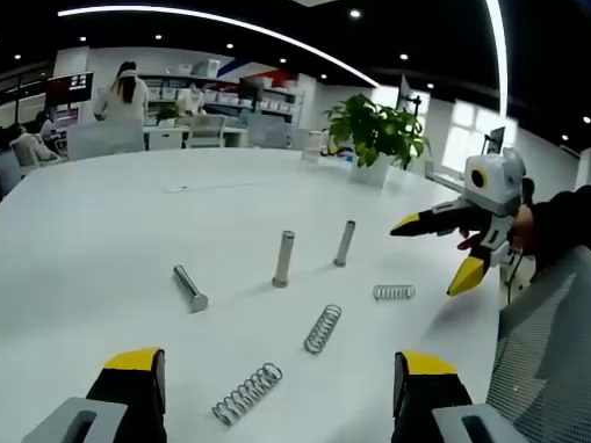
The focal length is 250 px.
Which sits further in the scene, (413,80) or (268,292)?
(413,80)

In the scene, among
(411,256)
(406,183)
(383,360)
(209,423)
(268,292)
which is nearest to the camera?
(209,423)

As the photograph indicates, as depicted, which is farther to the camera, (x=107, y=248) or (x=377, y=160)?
(x=377, y=160)

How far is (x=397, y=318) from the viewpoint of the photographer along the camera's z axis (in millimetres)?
223

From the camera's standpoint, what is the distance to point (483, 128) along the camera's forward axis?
11.967 ft

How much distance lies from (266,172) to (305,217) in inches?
13.81

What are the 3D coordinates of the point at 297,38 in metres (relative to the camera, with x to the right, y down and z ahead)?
(0.086, -3.562, 3.800)

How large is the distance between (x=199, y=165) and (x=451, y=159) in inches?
200.12

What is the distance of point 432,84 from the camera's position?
163.28 inches

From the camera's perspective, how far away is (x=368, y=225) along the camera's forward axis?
18.10 inches

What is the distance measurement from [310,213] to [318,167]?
56.8 centimetres

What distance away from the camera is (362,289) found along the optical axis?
0.26 meters

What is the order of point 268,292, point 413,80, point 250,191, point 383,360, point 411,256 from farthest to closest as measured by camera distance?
1. point 413,80
2. point 250,191
3. point 411,256
4. point 268,292
5. point 383,360

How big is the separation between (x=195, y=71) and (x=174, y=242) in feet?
18.49

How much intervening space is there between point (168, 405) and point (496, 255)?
1.044 feet

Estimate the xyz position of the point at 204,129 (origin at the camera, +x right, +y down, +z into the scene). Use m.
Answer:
(-1.107, -1.164, 2.757)

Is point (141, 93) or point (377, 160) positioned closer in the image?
point (377, 160)

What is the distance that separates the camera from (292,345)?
0.577 ft

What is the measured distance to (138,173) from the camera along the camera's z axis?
0.56 meters

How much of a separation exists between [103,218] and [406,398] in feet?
1.39

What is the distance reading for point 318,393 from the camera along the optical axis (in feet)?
0.45

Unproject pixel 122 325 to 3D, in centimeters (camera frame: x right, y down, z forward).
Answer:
(-14.0, 8.2, 15.0)

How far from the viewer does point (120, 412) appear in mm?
43
